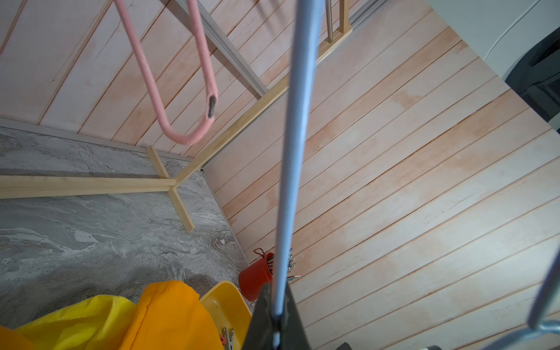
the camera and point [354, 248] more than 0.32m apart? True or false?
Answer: true
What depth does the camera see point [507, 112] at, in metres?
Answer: about 0.557m
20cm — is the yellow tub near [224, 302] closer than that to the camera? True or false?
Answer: false
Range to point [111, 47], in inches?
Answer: about 14.7in
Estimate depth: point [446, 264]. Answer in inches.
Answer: about 22.9in
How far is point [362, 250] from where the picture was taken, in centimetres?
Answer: about 65.4cm
